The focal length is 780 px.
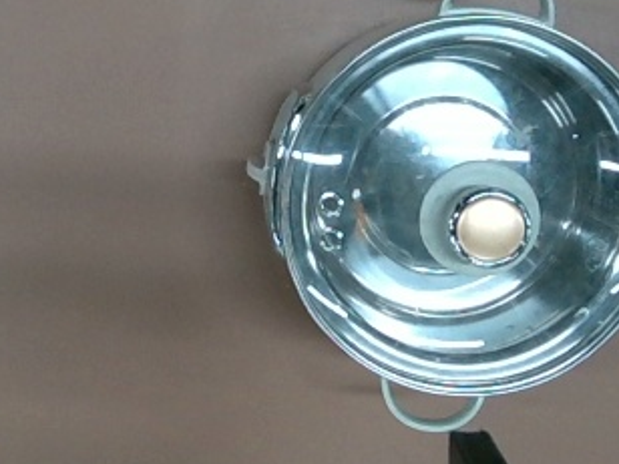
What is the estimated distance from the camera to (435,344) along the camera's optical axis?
55.2 centimetres

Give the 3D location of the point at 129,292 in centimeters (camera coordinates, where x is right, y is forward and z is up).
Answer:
(-14.7, 63.5, -4.9)

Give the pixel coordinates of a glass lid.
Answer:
[471, 203]

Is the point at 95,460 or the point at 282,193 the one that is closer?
the point at 282,193

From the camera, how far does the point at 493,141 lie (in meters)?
0.577

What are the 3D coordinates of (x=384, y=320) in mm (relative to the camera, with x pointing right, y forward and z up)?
(52, 552, -60)

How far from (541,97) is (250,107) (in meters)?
0.219

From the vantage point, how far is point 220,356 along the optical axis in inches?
25.47

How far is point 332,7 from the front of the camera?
59.1cm

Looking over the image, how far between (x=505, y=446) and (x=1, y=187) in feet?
1.523

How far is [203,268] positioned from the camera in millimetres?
632

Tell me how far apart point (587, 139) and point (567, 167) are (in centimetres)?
3.5

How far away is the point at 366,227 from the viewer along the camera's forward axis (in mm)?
574

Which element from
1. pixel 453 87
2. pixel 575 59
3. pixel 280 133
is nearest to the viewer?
pixel 575 59

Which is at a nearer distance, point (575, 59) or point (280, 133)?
point (575, 59)

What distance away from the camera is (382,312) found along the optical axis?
56.1cm

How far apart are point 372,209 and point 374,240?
2.3 cm

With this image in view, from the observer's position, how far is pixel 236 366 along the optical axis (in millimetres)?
649
